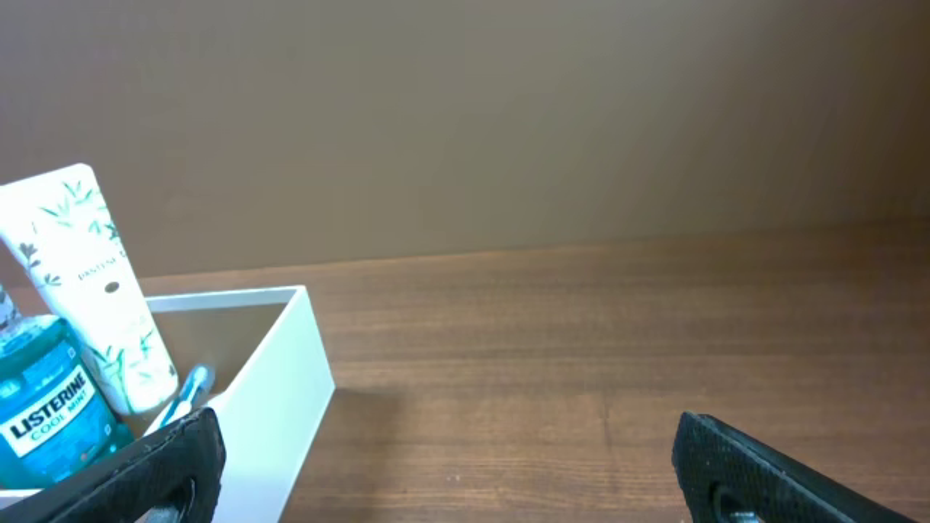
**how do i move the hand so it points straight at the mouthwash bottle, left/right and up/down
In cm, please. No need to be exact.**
25 cm left, 15 cm down.

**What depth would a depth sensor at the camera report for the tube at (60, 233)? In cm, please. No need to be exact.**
31 cm.

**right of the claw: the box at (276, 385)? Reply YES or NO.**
NO.

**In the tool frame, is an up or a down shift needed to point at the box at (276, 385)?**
Down.

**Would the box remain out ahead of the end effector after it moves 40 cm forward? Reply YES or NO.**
NO.

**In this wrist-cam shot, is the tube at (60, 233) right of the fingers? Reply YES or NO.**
NO.

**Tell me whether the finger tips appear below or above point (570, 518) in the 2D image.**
Above.

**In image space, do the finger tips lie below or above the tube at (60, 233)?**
Below.

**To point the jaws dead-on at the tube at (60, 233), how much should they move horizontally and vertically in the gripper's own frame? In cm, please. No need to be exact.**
27 cm left, 4 cm down.

